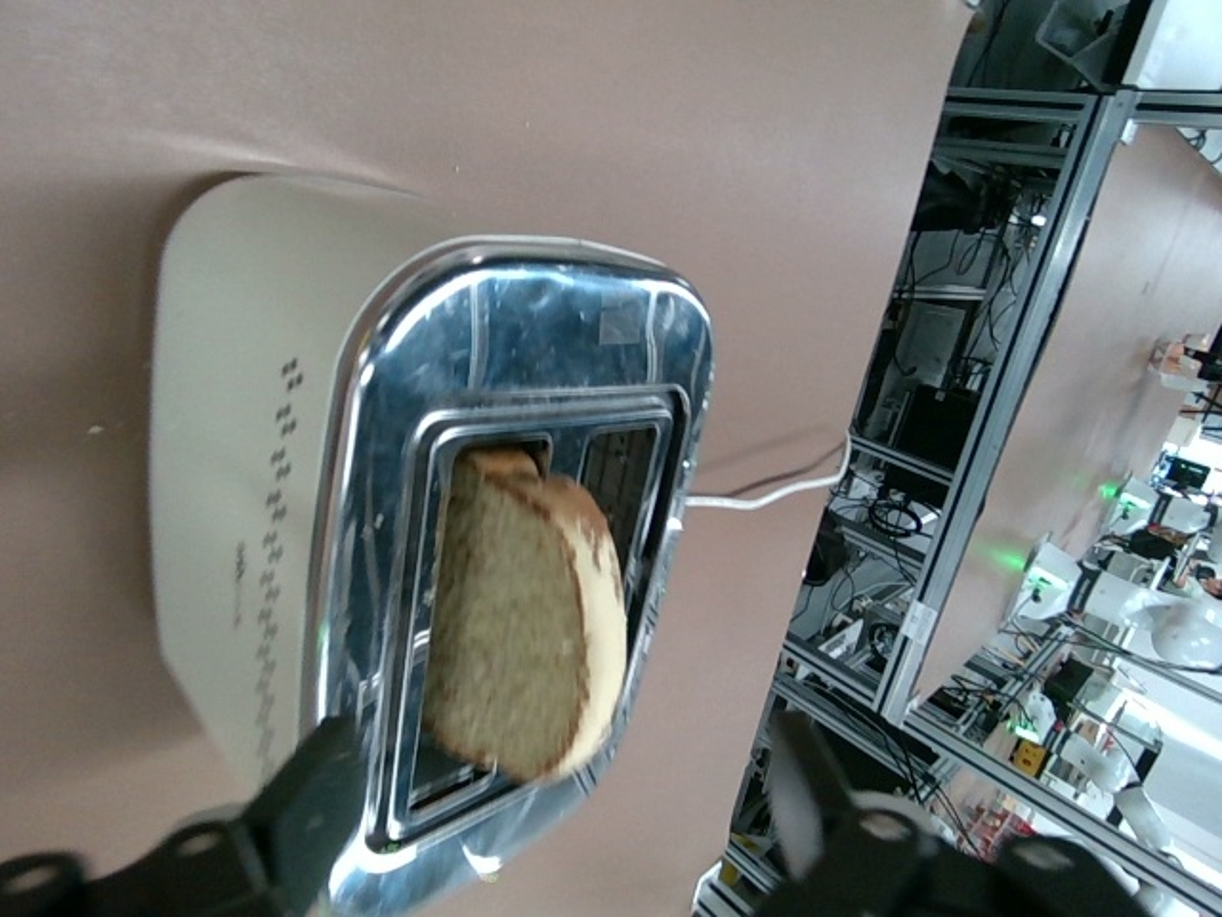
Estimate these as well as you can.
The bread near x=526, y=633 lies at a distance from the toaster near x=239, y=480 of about 10.2 centimetres.
